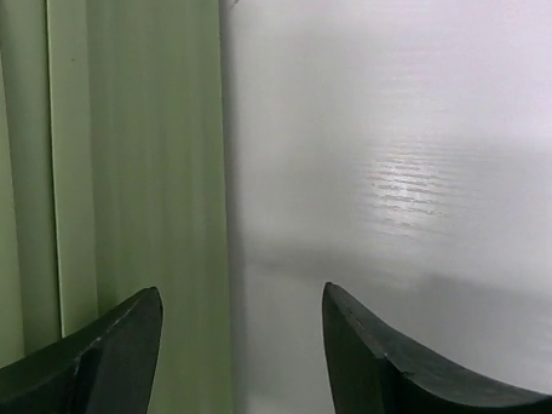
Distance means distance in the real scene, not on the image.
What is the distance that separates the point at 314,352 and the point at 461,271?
7.4 cm

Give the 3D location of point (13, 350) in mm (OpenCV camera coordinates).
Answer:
(-62, 34, 109)

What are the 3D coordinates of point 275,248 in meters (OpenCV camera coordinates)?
(-0.001, 0.020, 0.229)

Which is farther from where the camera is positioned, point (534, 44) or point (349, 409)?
point (534, 44)

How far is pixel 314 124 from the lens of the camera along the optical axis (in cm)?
22.3

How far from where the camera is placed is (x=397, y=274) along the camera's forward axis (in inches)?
7.91

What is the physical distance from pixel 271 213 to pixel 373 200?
0.162 feet

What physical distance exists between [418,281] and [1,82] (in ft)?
0.526

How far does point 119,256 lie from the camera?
0.482 feet

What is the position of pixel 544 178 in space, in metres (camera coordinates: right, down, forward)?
(0.098, -0.010, 0.180)

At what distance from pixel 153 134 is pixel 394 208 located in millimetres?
102

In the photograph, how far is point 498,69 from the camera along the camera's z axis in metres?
0.189

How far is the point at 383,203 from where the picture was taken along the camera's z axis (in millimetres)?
206

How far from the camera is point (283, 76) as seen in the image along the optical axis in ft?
0.756

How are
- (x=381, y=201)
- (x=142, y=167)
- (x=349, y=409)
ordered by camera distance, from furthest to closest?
(x=381, y=201) > (x=142, y=167) > (x=349, y=409)

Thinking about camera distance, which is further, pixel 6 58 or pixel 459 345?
pixel 459 345

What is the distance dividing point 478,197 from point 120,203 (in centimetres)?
13.3

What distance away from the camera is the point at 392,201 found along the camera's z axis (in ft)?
0.671

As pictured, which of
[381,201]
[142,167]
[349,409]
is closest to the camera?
[349,409]

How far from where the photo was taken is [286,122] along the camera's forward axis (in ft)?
0.751

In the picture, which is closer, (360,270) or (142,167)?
(142,167)

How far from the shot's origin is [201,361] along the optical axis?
184mm

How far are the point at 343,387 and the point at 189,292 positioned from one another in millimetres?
81
